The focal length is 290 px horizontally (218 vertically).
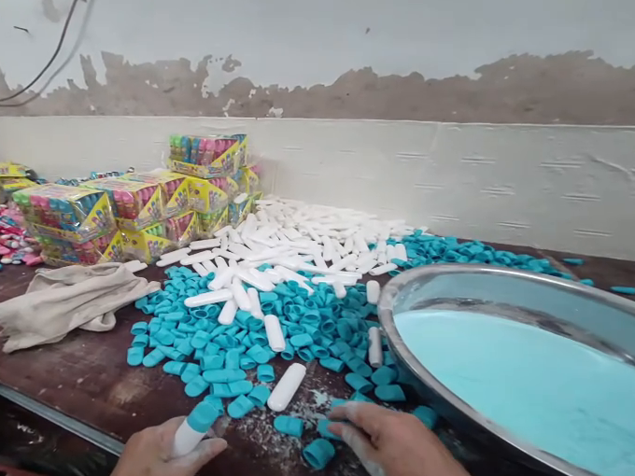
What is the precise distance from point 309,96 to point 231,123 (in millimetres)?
239

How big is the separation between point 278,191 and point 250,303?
0.654m

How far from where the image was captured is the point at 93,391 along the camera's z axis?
11.28 inches

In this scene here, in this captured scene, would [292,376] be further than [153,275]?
No

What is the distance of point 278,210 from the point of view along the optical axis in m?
0.964

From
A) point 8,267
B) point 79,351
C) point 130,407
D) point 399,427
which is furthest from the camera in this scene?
point 8,267

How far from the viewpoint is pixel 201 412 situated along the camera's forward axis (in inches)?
9.00

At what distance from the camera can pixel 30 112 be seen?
93.6cm

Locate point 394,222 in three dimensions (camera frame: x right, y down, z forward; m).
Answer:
(0.216, -0.058, 1.024)

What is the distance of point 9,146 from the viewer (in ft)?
3.421

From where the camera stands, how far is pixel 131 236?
56.7 centimetres

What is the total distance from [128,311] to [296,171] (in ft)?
2.465

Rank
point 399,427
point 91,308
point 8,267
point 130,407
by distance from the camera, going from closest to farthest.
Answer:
point 399,427, point 130,407, point 91,308, point 8,267

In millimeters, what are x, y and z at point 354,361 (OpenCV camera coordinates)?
(50, 234, 434)

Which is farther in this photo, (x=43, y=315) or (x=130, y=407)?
(x=43, y=315)

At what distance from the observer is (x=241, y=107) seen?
2.929 feet

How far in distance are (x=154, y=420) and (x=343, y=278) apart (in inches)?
18.40

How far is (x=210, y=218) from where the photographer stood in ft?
2.490

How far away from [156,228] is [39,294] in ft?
0.992

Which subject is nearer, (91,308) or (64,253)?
(91,308)

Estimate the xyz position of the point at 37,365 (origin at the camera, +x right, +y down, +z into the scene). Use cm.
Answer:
(-38.4, 23.7, 29.7)

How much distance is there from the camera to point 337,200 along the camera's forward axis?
104.8 cm

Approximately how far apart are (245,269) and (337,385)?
1.022ft
